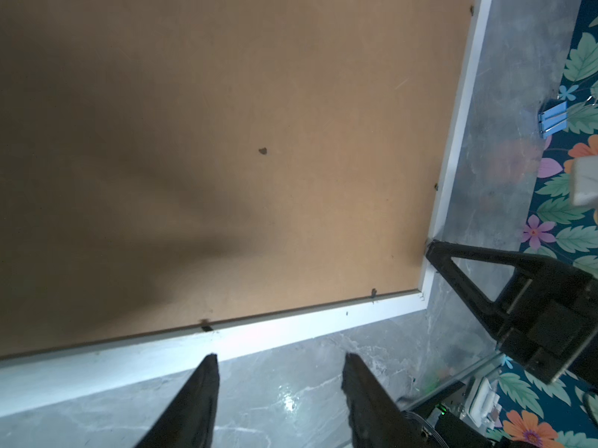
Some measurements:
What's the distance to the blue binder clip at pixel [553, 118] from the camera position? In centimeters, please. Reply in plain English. From the lens, the blue binder clip at pixel [553, 118] is about 44.8 cm away.
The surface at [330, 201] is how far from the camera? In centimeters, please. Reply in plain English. Measured from the camera, the surface at [330, 201] is 17.7 cm away.
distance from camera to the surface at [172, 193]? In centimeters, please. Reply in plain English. The surface at [172, 193] has a depth from the camera of 12.1 cm.
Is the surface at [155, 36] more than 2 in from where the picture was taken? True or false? True
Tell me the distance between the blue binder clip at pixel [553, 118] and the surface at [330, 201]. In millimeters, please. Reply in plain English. In the real scene, the blue binder clip at pixel [553, 118] and the surface at [330, 201] are separated by 512 mm, point to point.
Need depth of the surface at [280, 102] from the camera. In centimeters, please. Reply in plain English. The surface at [280, 102] is at a depth of 14.4 cm.
